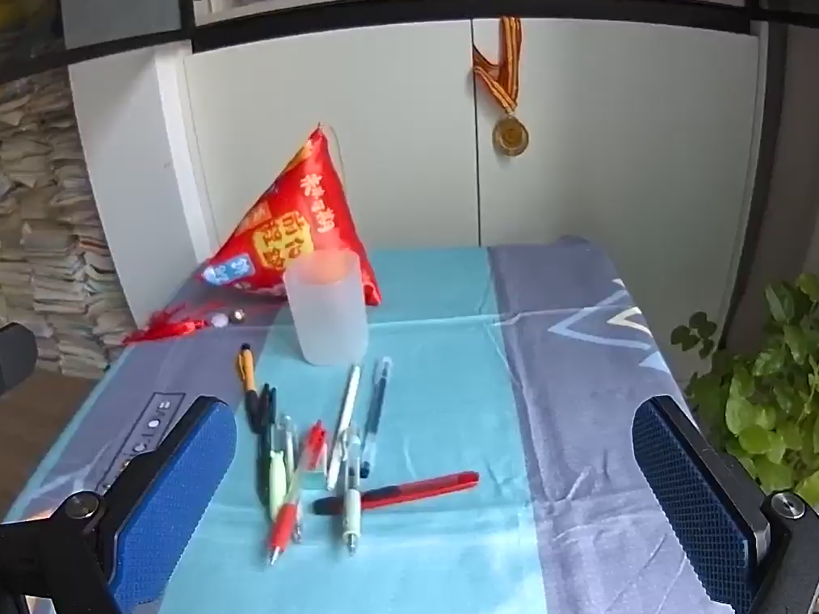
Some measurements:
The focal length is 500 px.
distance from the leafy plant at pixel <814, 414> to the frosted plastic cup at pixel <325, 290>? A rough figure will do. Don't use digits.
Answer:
sixty centimetres
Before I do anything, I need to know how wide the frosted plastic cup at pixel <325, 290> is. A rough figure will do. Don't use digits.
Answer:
seven centimetres
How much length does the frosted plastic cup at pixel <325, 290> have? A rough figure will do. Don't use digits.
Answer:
eleven centimetres
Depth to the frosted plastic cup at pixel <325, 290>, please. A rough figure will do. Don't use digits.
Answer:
forty-three centimetres
